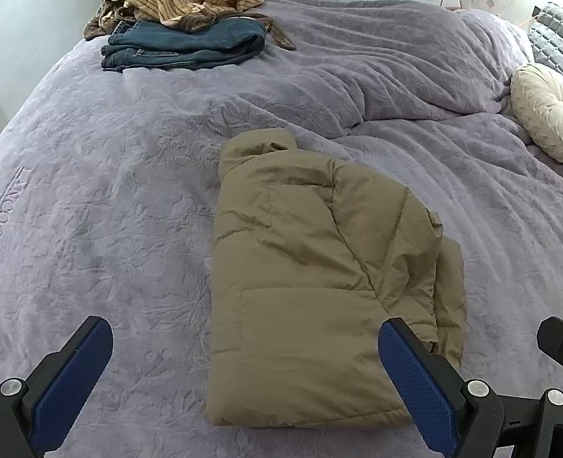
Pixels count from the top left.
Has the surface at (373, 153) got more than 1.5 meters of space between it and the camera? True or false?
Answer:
False.
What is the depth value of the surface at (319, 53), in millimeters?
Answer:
It's 774 millimeters away.
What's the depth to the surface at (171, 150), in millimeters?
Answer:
About 454 millimeters from the camera.
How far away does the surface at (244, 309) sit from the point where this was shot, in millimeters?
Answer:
Approximately 289 millimeters.
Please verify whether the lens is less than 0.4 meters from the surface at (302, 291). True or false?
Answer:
True.
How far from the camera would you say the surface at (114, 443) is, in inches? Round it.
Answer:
I'd estimate 11 inches.
